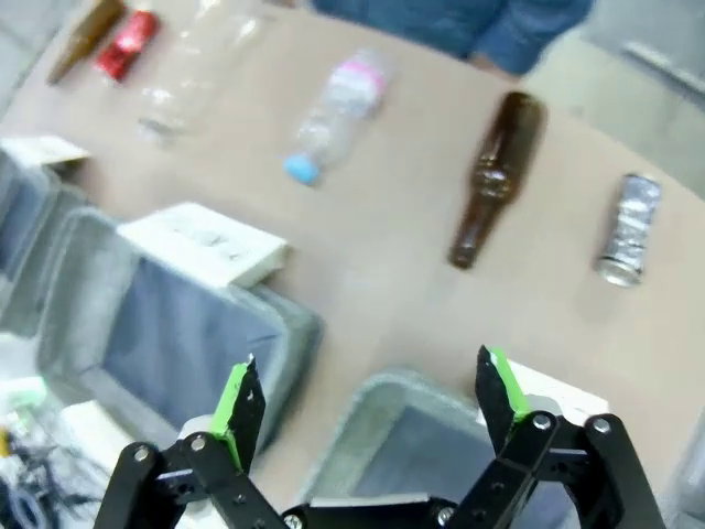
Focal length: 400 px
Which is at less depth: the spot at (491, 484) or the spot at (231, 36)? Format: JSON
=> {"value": "spot at (491, 484)"}
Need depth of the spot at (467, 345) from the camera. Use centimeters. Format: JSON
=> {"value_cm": 37.8}
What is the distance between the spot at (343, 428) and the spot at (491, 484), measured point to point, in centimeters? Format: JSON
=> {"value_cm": 22.3}
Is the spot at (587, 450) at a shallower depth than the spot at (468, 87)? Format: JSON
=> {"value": true}
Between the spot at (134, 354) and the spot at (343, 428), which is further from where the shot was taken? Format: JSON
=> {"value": "spot at (134, 354)"}
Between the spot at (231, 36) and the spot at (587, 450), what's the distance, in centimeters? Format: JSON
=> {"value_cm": 59.3}
